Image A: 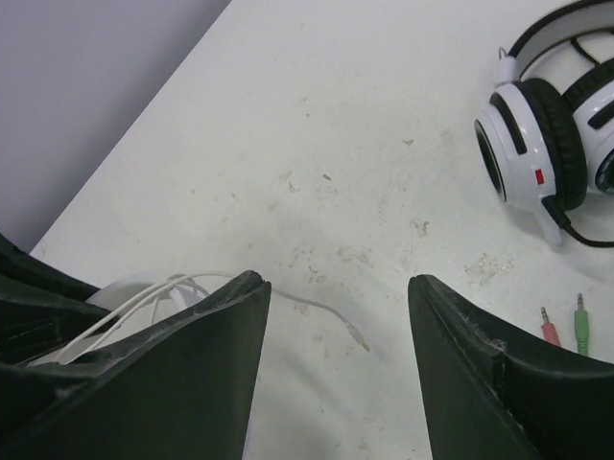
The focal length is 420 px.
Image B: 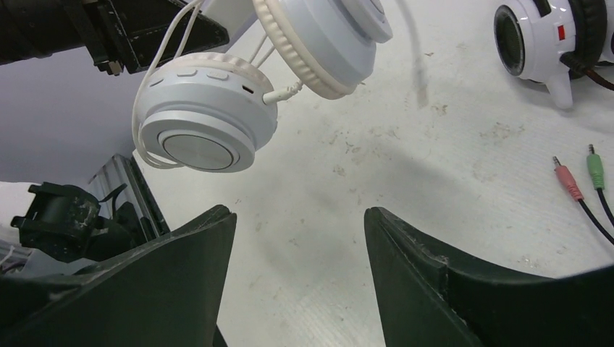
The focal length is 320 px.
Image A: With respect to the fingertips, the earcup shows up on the right side of the frame.
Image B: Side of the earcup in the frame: right.
